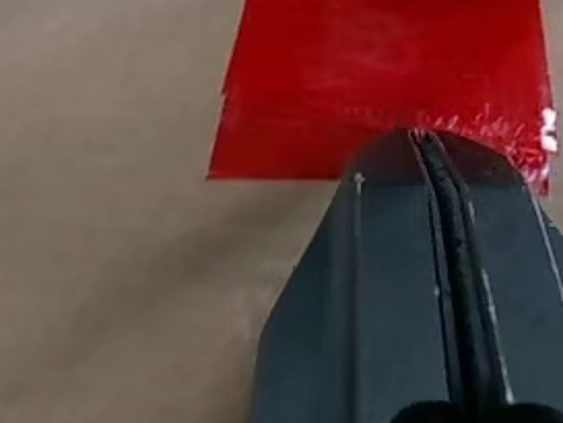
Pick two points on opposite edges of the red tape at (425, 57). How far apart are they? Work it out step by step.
True size ~ 4.4 cm
Opposite edges: (233, 48), (547, 64)
Size in pixels = sqrt((547 - 233)**2 + (64 - 48)**2) = 314 px
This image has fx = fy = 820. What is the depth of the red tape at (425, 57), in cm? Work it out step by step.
Distance from the camera = focal length * true size / size in pixels = 820 * 4.4 / 314 = 11.5 cm
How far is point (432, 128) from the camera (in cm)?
10.9
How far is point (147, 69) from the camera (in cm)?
11.2
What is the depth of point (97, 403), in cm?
8.5
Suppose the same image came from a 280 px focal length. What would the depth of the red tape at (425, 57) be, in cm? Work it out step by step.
Distance from the camera = focal length * true size / size in pixels = 280 * 4.4 / 314 = 3.9 cm
